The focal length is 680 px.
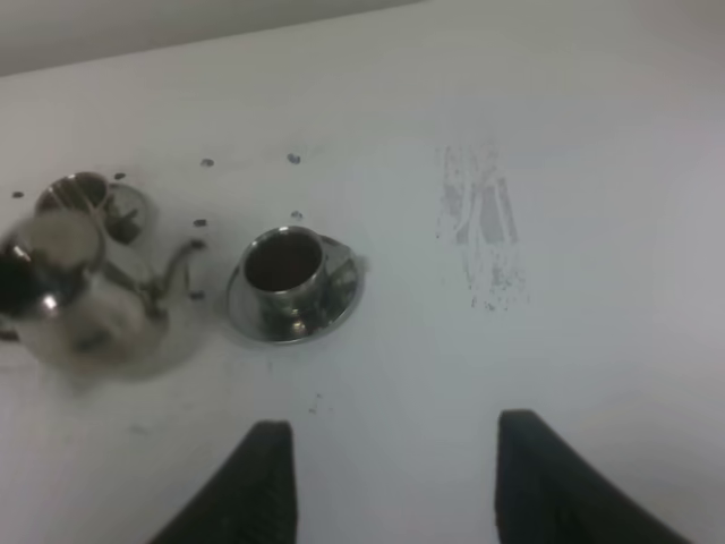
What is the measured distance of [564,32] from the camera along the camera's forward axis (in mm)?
614

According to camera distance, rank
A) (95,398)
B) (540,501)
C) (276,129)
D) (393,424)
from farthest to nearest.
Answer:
(276,129), (95,398), (393,424), (540,501)

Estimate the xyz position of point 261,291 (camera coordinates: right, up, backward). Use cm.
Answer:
(-6.2, -0.9, -42.4)

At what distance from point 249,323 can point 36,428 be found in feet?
0.486

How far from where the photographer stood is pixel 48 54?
743 mm

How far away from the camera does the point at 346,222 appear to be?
0.509 metres

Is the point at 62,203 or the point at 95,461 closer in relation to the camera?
the point at 95,461

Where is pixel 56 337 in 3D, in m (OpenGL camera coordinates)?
(-0.168, -0.033, -0.381)

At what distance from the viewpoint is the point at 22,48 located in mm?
736

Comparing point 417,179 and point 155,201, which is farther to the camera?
point 155,201

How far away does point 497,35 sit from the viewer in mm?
628

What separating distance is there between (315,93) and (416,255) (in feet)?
0.725

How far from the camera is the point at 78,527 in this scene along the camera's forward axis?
39.1 cm

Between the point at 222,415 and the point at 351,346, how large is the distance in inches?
3.56

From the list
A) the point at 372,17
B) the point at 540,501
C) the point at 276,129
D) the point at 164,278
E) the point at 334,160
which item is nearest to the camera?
the point at 540,501

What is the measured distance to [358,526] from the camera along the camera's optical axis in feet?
1.197

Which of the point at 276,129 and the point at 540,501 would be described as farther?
the point at 276,129

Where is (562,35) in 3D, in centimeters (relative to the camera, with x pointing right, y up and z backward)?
(17.9, 21.4, -61.2)

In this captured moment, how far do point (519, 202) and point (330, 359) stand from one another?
181mm

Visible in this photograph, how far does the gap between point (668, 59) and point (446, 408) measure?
1.202 ft

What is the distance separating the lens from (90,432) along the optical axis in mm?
430

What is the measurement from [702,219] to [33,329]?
1.375 feet

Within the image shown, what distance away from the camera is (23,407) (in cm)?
45.0
